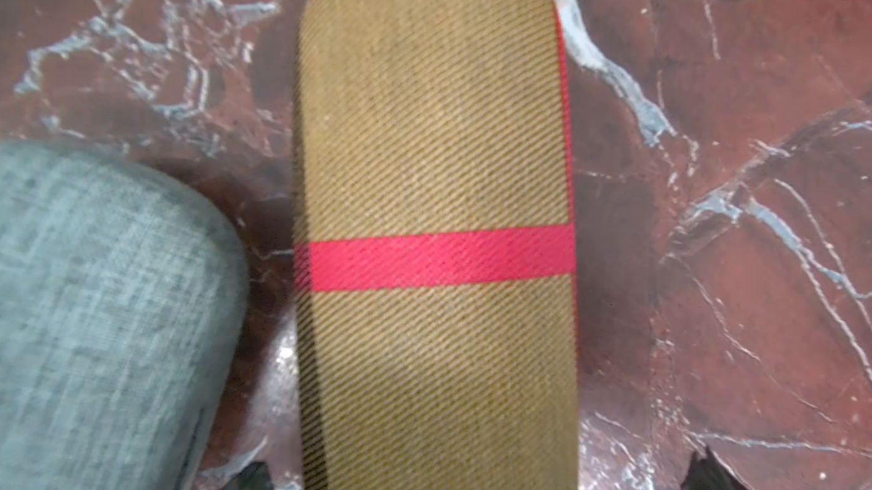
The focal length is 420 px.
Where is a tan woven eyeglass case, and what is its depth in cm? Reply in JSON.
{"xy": [433, 255], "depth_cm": 8.1}
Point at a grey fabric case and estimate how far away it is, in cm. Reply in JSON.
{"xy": [42, 352], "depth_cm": 7.5}
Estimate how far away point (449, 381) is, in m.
0.082
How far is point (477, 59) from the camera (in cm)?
8.2
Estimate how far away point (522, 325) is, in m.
0.083
